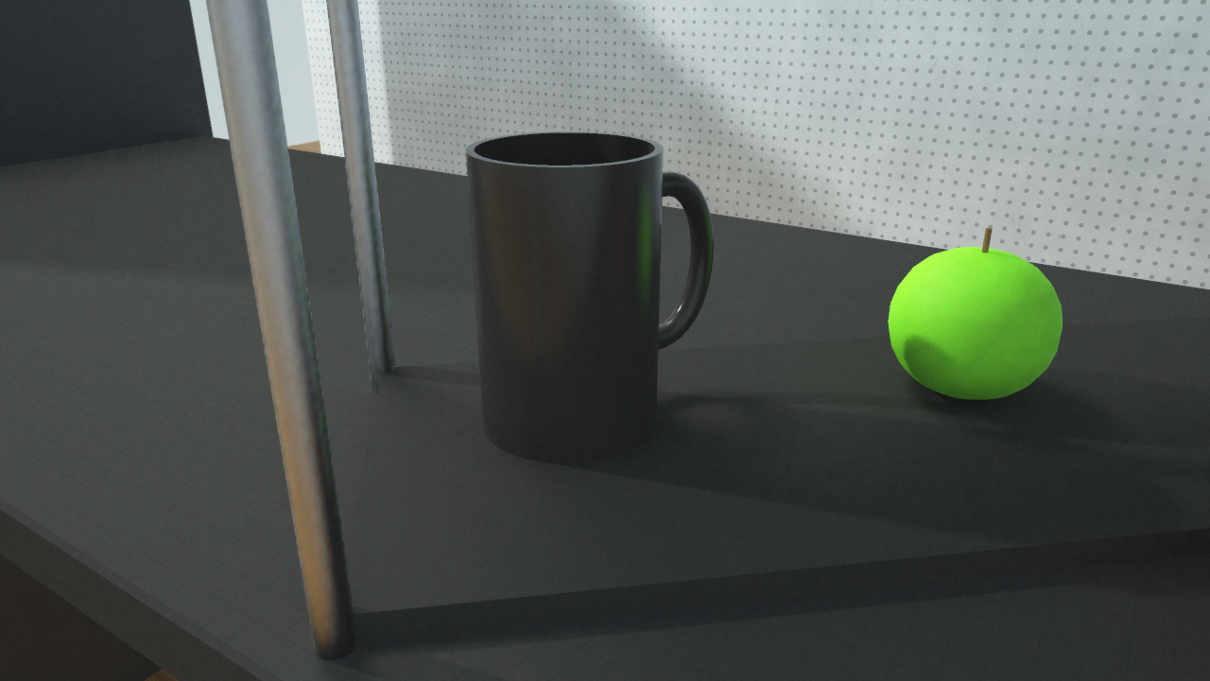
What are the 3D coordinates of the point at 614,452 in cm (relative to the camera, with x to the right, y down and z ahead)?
(0.4, 4.3, 32.9)

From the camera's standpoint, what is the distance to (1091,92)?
701 millimetres

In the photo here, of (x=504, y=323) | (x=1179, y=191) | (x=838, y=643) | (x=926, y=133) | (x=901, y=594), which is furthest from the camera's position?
(x=926, y=133)

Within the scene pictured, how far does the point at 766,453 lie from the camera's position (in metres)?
0.332

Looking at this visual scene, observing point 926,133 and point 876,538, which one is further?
point 926,133

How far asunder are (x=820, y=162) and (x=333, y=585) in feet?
2.341

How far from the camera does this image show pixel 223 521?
1.013ft

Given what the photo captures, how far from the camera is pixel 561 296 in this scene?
0.981ft

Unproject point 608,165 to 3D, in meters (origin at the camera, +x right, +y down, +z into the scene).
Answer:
(0.001, -0.058, 0.285)

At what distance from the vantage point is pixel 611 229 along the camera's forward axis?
294mm

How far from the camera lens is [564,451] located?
323mm

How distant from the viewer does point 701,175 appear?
0.920 metres

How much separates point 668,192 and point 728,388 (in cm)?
9.5

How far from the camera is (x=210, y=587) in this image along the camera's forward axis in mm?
275

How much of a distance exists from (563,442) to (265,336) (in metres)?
0.137

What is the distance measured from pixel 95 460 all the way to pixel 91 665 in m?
0.946

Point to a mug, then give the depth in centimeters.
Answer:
(576, 288), 29.8 centimeters

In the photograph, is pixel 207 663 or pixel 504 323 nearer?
pixel 207 663
